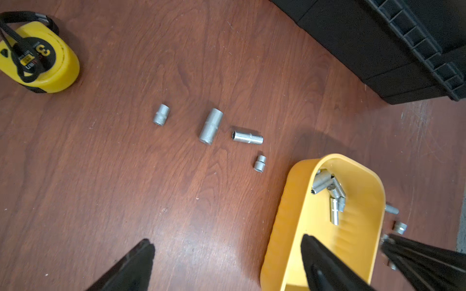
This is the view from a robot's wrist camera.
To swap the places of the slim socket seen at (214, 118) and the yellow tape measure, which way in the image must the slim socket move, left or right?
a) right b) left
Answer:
b
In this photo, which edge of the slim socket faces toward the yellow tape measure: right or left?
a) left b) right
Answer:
a
